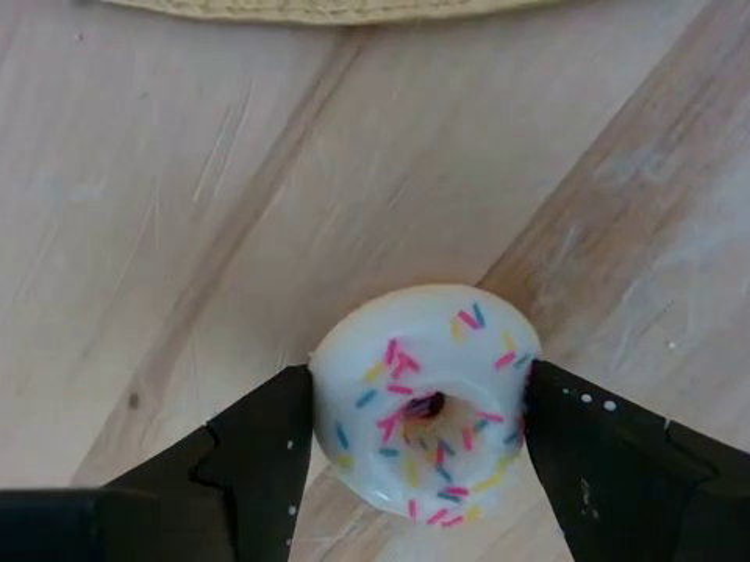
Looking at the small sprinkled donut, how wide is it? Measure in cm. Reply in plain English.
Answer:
The estimated width of the small sprinkled donut is 4.0 cm.
